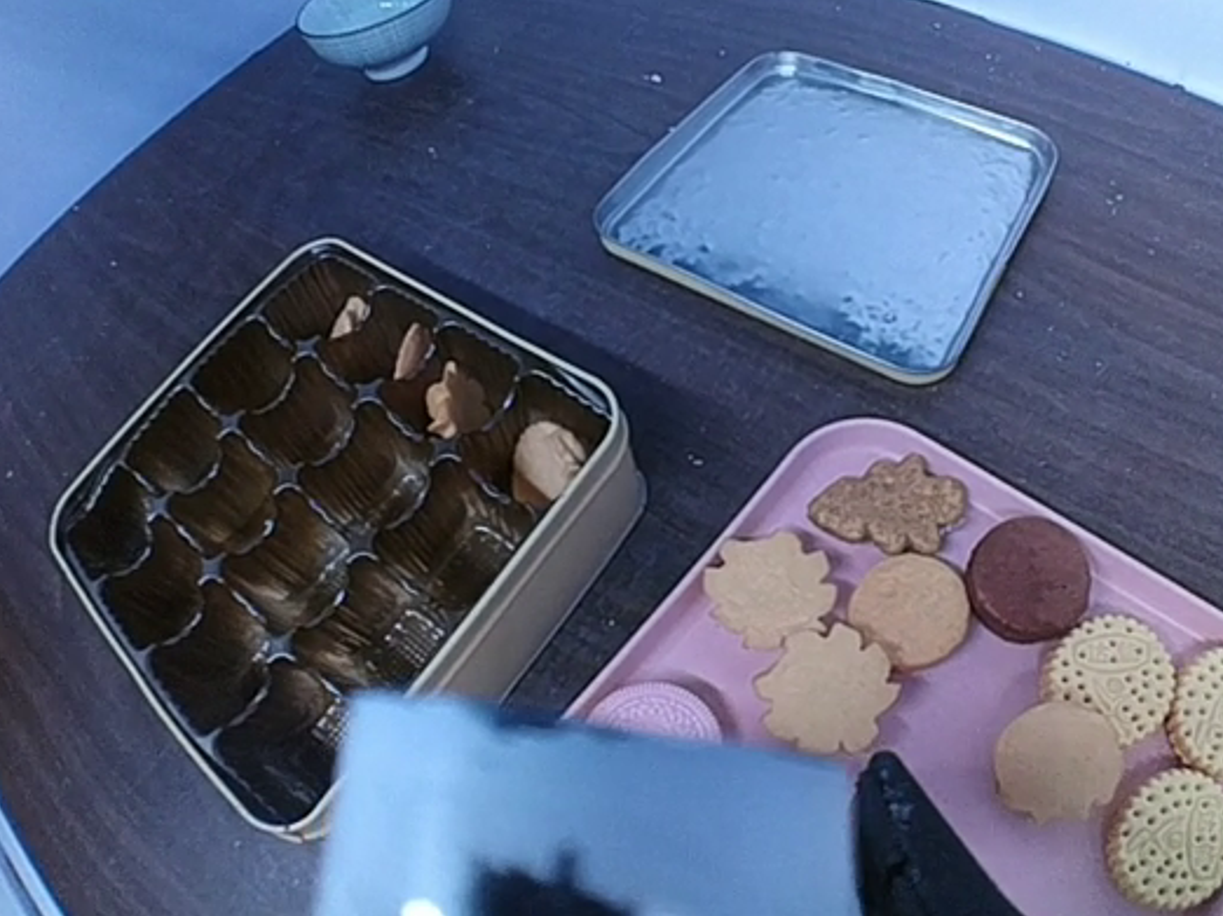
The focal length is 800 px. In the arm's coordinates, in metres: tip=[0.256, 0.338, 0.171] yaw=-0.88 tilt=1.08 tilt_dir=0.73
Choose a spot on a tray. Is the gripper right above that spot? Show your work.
Tray: pixel (844, 204)
Where the gripper would land: (759, 845)
Gap right in the picture ≈ 0.053 m
Gap up in the picture ≈ 0.279 m
Picture right, in the arm's axes = (cos(yaw), sin(yaw)) = (cos(-0.88), sin(-0.88)) = (0.637, -0.771)
Picture up, in the arm's axes = (-sin(yaw), cos(yaw)) = (0.771, 0.637)
Move = gap right · picture right + gap up · picture up = 0.053 · (0.637, -0.771) + 0.279 · (0.771, 0.637) = (0.249, 0.137) m
Target = tip + move = (0.256, 0.338) + (0.249, 0.137) = (0.505, 0.475) m
Length of the move = √(0.249² + 0.137²) = 0.284 m
Lined up (within 0.02 m)? 0.284 ≥ 0.02, so no
